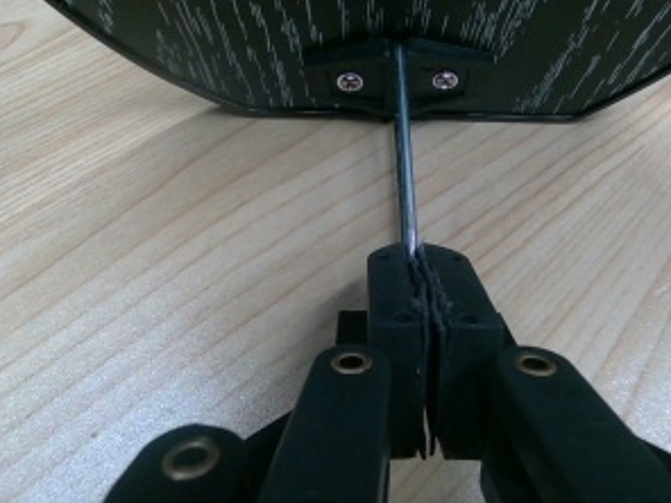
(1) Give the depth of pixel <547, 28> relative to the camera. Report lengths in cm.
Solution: The camera is 8.8 cm from pixel <547, 28>.
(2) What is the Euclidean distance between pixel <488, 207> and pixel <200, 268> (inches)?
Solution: Just about 2.9 in.
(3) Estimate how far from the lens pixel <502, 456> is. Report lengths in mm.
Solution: I'd estimate 67 mm.
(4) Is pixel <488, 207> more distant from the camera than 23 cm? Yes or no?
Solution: no
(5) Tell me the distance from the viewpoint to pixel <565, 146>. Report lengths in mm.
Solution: The depth is 137 mm.
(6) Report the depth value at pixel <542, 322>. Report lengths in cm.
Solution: Pixel <542, 322> sits about 10.9 cm away.
